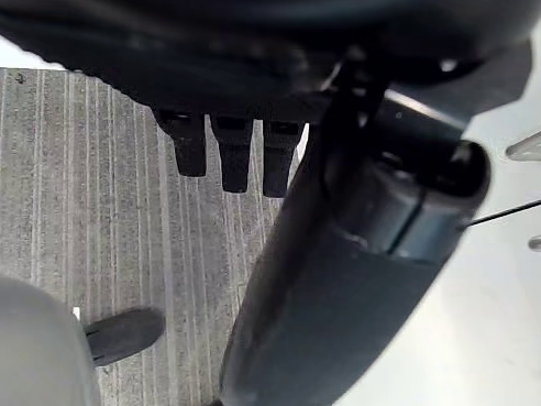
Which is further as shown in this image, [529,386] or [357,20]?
[529,386]

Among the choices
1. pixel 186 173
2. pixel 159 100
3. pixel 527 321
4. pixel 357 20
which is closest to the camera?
pixel 357 20

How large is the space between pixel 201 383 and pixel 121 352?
140mm

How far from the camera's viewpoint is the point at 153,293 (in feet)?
1.98

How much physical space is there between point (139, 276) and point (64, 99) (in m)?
0.38

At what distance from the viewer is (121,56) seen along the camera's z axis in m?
0.06

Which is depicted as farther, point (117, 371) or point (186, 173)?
point (117, 371)

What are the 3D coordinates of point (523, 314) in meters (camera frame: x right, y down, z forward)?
(0.168, 0.074, 0.209)

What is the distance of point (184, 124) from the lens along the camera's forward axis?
112 mm

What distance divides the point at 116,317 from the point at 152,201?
0.691ft

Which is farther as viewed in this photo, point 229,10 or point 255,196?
point 255,196

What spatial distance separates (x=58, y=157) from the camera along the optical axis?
652 mm

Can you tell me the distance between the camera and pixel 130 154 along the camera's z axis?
26.64 inches

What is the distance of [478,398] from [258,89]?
0.31m

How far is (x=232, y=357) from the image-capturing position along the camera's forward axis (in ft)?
0.27

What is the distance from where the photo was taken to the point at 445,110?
0.05 m

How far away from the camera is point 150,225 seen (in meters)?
0.64

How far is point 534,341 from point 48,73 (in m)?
0.85

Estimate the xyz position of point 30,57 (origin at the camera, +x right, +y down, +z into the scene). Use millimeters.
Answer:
(-446, -270, 655)

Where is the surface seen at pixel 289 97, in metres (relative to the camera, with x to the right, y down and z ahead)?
(0.004, -0.020, 0.062)

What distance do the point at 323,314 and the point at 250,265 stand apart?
0.60 m

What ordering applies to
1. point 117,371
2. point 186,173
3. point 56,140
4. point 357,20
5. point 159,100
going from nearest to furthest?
point 357,20, point 159,100, point 186,173, point 117,371, point 56,140

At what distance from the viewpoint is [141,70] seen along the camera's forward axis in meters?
0.06
